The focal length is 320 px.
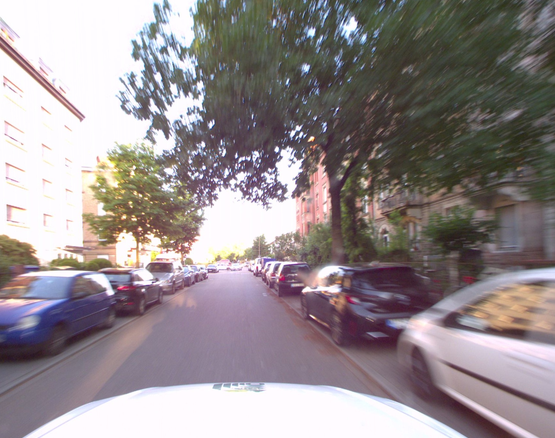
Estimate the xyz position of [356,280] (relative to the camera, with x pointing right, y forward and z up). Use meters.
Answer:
(1.30, 5.54, -1.04)

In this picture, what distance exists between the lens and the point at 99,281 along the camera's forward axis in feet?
22.8

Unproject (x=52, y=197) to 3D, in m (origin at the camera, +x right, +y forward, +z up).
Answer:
(-18.91, 24.79, 1.93)

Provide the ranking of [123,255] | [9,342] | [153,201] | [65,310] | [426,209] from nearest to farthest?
1. [9,342]
2. [65,310]
3. [153,201]
4. [426,209]
5. [123,255]

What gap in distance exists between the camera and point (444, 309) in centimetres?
331

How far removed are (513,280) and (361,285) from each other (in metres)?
2.91

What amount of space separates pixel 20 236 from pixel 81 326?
20252 millimetres

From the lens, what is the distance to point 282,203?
1408cm

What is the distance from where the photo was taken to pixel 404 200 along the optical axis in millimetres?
21641

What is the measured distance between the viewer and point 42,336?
4512 mm

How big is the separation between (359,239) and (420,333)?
1168cm

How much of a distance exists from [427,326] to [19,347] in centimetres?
577

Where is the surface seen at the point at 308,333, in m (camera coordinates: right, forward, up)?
(0.64, 6.71, -2.44)

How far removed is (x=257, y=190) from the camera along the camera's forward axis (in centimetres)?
1286

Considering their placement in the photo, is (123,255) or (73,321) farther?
(123,255)

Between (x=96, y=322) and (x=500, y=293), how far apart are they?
7079 mm

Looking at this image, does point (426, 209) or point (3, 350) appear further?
point (426, 209)

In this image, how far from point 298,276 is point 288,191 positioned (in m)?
3.77

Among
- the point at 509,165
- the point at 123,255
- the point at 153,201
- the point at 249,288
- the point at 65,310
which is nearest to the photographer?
the point at 65,310

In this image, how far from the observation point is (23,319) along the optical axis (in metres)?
4.49

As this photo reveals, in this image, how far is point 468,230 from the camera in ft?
48.1

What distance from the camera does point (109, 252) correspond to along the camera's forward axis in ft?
140

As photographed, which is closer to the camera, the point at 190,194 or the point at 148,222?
the point at 190,194
